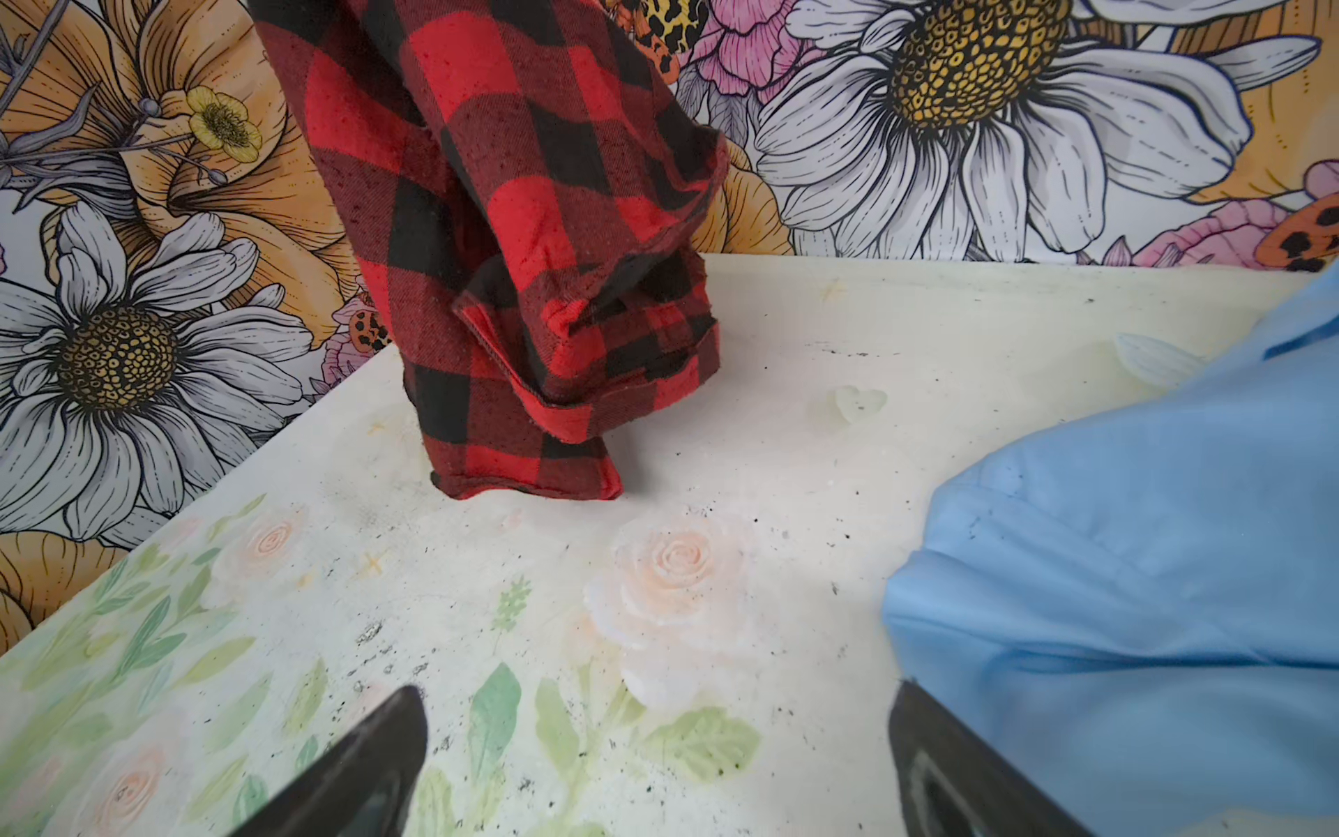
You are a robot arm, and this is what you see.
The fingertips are 14.3cm off the tabletop.
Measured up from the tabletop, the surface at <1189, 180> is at 4.3cm.
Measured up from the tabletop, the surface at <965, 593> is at 2.4cm.
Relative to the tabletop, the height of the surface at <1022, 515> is 3.2cm.
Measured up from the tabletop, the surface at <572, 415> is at 11.2cm.
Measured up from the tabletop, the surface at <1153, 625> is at 4.1cm.
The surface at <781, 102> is 11.7cm above the tabletop.
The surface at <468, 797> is 0.0cm above the tabletop.
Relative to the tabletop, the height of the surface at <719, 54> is 15.8cm.
